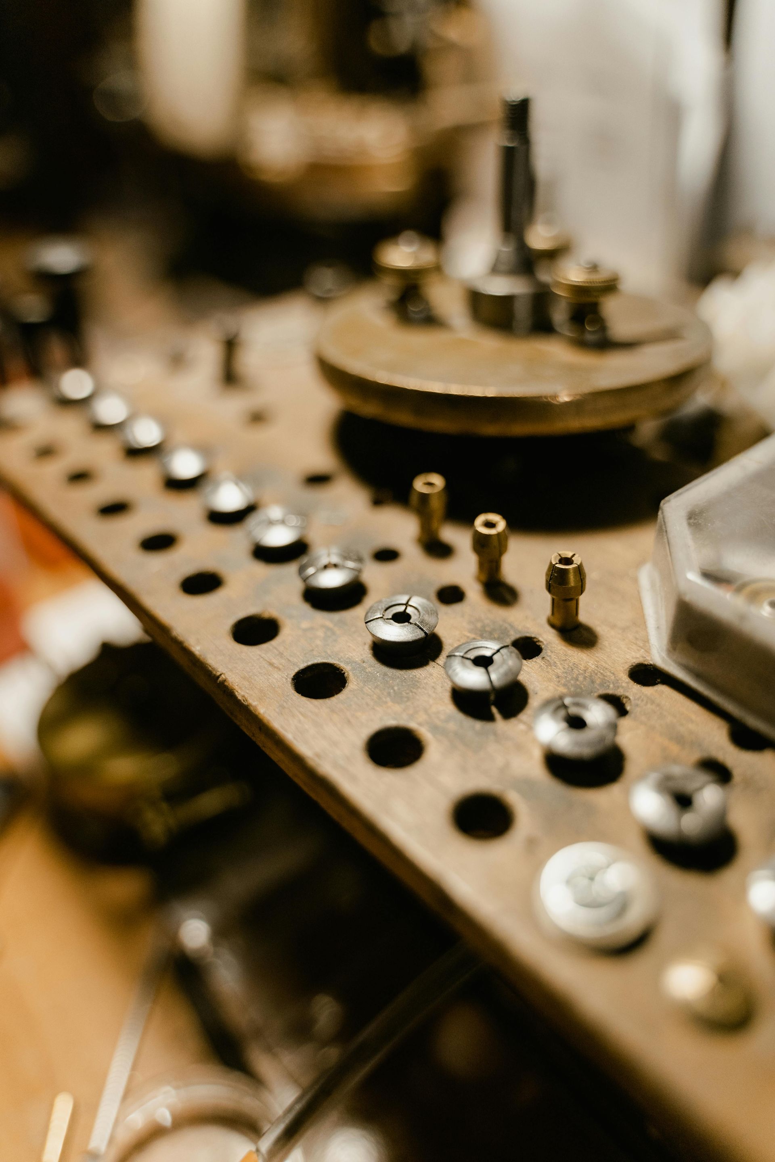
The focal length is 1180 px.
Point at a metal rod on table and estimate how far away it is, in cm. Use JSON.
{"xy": [516, 187], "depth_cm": 21.4}
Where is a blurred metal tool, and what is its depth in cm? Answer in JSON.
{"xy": [512, 255], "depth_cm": 21.9}
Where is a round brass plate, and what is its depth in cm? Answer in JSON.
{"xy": [509, 365], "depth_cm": 20.3}
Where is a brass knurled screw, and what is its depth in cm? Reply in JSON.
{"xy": [565, 589], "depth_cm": 17.0}
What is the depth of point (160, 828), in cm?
27.0
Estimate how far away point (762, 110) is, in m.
0.275
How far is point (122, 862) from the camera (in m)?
0.277
